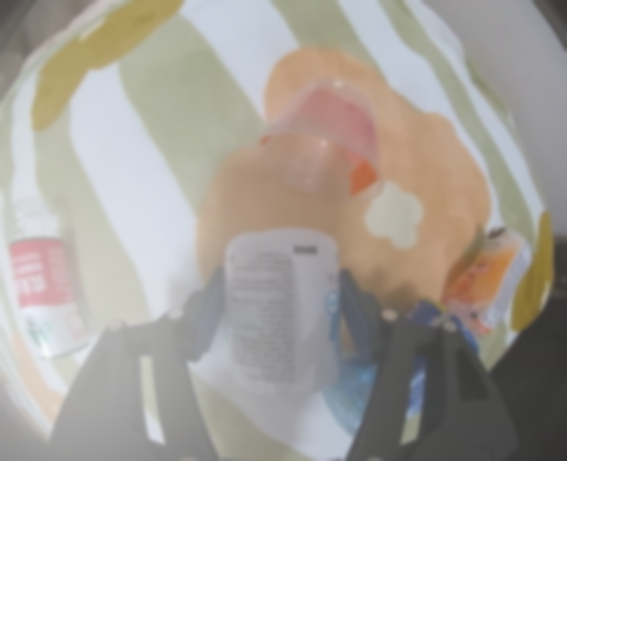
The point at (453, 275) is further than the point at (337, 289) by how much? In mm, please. About 33 millimetres
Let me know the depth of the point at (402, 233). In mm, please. About 132 millimetres
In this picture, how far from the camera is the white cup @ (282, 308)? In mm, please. About 81 millimetres
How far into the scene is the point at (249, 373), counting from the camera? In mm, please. About 76 millimetres
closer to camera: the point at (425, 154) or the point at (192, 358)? The point at (192, 358)
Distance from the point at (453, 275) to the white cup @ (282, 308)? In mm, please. About 139 millimetres
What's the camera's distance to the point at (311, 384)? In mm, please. About 66 millimetres
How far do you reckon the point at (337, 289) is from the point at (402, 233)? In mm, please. About 72 millimetres
